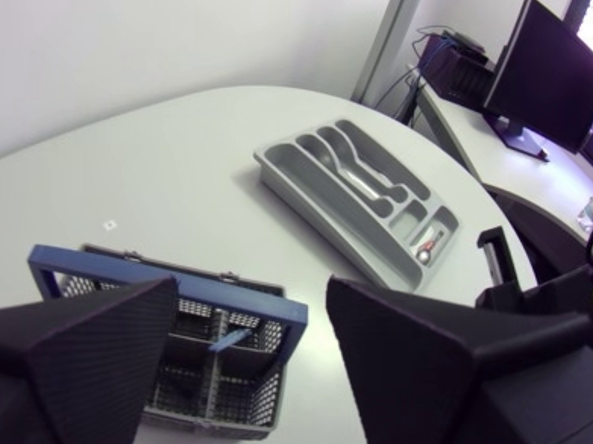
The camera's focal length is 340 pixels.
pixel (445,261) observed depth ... 24.4 inches
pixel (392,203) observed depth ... 23.8 inches
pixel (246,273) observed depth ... 19.0 inches
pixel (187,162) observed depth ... 23.2 inches
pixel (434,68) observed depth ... 47.3 inches
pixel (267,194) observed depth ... 23.5 inches
